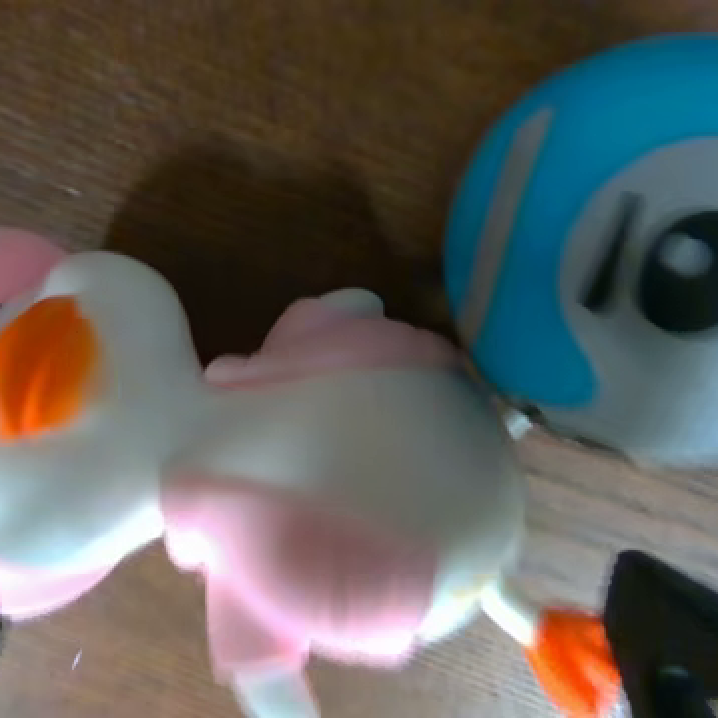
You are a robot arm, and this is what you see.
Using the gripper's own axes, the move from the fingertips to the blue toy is 44mm right, 51mm up and 1mm forward.
